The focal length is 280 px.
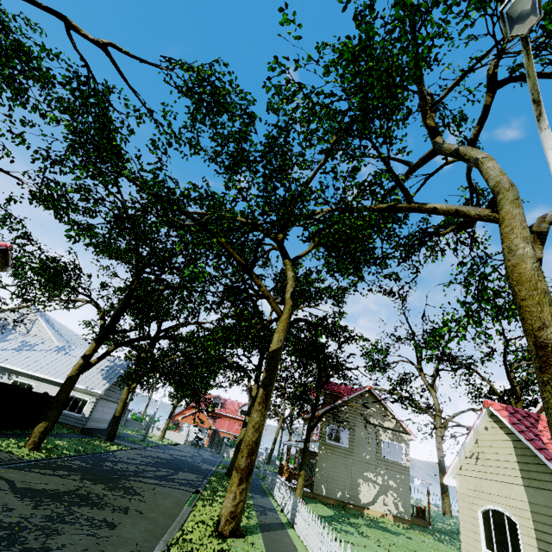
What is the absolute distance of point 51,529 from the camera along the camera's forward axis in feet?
21.6

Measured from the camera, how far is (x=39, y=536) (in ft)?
20.2

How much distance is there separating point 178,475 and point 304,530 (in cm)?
1029

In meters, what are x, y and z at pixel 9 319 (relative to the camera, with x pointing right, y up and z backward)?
(-28.21, -4.62, -29.27)

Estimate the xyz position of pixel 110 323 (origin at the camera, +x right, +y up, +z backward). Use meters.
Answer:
(-9.71, -2.76, -16.22)

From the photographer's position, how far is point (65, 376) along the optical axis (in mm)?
24469

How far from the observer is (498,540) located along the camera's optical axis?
10.8m

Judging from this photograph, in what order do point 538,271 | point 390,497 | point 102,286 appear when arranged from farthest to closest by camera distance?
point 102,286 > point 390,497 > point 538,271

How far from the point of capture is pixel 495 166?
1151cm

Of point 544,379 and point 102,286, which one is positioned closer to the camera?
point 544,379

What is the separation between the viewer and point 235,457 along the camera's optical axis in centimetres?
2286

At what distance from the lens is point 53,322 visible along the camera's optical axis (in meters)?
32.6

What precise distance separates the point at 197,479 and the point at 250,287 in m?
13.2

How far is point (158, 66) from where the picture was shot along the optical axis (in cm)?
1148

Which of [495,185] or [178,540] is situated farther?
[495,185]

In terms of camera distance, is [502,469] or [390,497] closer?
[502,469]

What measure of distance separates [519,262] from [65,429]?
2983cm

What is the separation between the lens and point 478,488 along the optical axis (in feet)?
40.1

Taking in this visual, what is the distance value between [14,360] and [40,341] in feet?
12.1

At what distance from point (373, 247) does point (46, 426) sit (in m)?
19.3

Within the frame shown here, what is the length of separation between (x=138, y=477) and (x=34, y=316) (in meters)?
25.4

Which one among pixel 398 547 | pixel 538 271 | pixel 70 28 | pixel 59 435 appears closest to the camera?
pixel 538 271

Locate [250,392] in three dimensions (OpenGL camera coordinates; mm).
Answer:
(-2430, -11162, -26359)
